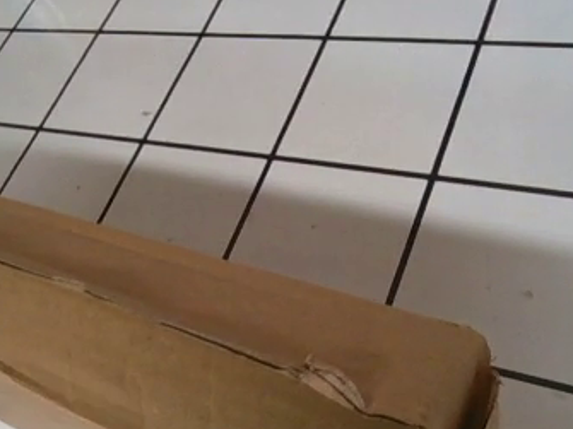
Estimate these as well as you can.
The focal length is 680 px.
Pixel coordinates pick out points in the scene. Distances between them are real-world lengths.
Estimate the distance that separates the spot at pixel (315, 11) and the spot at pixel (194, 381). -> 37 centimetres
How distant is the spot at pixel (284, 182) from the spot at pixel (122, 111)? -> 15 centimetres
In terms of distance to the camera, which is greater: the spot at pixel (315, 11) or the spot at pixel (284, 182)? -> the spot at pixel (315, 11)
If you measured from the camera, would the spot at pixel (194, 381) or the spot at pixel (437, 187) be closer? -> the spot at pixel (194, 381)
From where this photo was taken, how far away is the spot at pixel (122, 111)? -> 49 centimetres
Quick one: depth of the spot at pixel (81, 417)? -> 17 centimetres
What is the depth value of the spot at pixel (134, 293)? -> 18 centimetres
